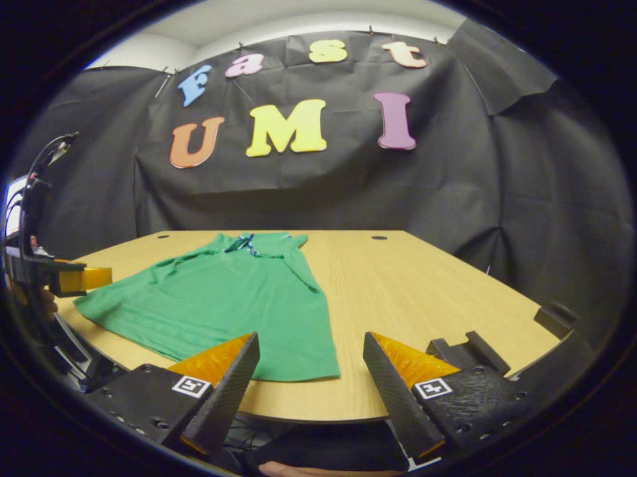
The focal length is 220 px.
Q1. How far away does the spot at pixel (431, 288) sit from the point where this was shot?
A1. 30.7 cm

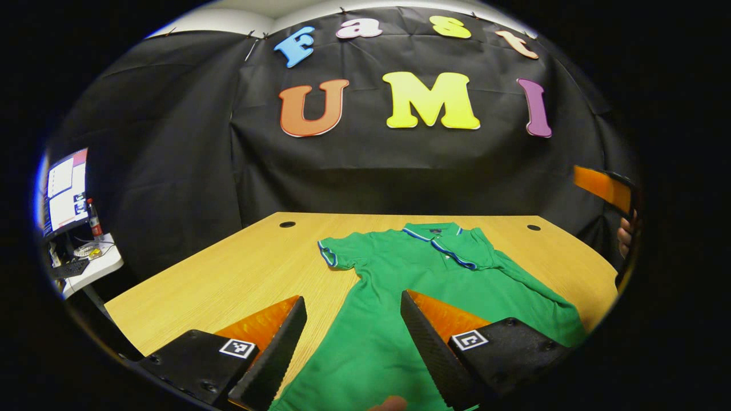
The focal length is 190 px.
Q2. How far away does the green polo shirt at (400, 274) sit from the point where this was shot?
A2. 29.3 cm

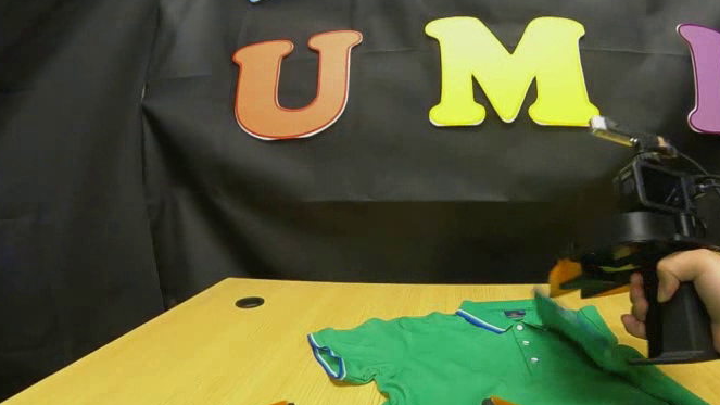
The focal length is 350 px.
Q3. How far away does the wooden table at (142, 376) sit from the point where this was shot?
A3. 33.2 cm

